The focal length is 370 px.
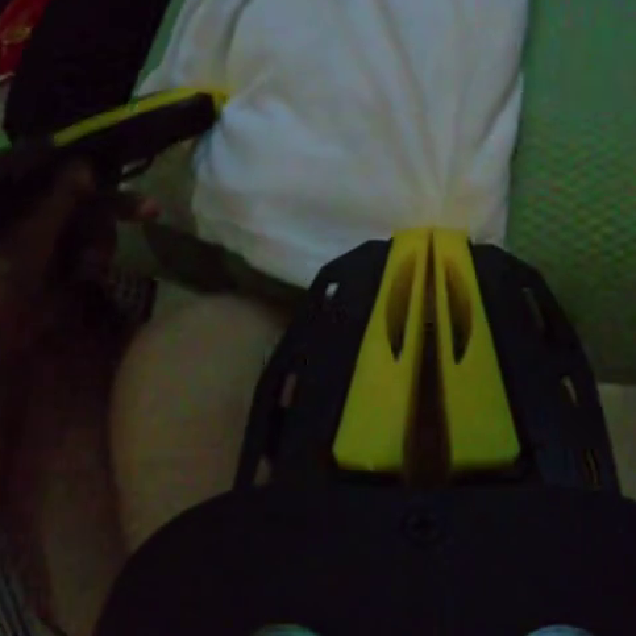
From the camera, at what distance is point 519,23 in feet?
0.588

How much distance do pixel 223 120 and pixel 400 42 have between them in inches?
6.40

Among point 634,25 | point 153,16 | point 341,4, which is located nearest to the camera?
point 634,25

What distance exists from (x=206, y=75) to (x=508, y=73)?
0.945 feet

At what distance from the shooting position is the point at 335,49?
0.247 metres

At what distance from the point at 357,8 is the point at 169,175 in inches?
8.98

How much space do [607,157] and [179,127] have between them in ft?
1.063

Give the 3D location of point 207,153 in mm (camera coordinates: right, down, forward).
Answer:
(-102, -135, 301)

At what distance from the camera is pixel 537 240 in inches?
7.53

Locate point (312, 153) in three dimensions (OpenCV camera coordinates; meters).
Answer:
(-0.008, -0.114, 0.246)

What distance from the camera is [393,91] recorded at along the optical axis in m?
0.217

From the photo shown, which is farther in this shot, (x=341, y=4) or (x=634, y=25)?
(x=341, y=4)

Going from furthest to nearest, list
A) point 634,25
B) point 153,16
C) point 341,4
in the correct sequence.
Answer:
1. point 153,16
2. point 341,4
3. point 634,25

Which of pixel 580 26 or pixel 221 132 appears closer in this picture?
pixel 580 26

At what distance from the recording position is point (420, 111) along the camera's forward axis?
0.678 ft

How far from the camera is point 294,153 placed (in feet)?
0.832

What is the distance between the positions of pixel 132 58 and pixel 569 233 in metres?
0.575

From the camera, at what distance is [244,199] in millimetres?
276

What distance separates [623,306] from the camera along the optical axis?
17.4 cm

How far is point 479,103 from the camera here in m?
0.190

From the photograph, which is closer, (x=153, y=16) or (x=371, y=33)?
(x=371, y=33)

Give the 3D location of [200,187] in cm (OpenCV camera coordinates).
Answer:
(-10.7, -10.7, 31.0)

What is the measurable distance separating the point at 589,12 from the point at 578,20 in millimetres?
15
